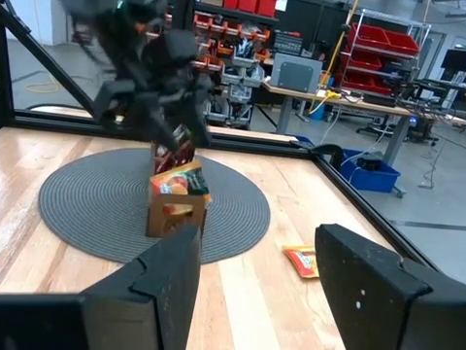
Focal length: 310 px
Prompt: Checking: how far is the red packet located at 300,253 from my camera right now?
Response: About 44.9 cm.

Prompt: Sideways and up-down adjustment to point the claw at the red packet located at 300,253?
Response: Right by 9.2 cm and down by 20.8 cm.

